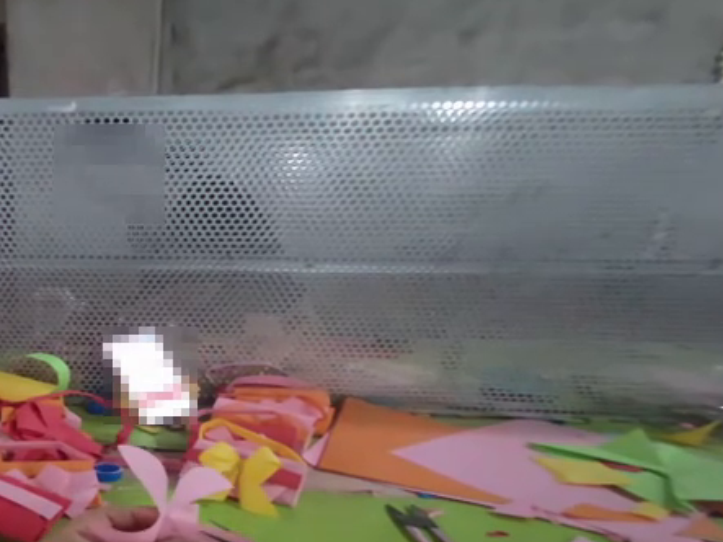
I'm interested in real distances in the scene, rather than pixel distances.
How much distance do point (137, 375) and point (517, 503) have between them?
15.92 inches

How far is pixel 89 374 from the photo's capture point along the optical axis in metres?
0.65

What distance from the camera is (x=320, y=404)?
640 mm

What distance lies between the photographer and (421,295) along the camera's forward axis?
150.6 centimetres

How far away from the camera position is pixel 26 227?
115.2 centimetres

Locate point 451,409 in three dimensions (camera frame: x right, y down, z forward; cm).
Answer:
(12.8, 26.4, 85.9)

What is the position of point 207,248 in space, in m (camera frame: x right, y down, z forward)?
(-0.306, -0.083, 1.179)

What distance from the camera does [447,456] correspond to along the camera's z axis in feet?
2.13

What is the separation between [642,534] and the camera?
0.53 metres

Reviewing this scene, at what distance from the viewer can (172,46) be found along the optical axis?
217.8 cm

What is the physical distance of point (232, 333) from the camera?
3.505ft

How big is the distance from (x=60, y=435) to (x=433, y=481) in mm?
377

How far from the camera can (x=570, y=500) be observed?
579 mm

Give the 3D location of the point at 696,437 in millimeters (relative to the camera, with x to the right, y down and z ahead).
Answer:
(381, 287, 865)
